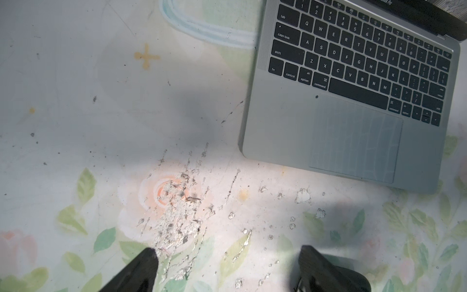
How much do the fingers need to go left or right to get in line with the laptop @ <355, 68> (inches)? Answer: Around 6.3 inches to the right.
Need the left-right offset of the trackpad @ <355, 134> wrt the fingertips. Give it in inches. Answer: Probably 6.5 inches to the right.
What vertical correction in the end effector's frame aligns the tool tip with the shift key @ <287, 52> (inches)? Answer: Move 4.1 inches up.
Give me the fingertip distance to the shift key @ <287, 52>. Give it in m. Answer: 0.198 metres away.
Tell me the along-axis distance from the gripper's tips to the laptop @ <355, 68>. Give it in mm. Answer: Around 168 millimetres forward.
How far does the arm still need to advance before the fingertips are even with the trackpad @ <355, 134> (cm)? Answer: Approx. 13.8 centimetres.
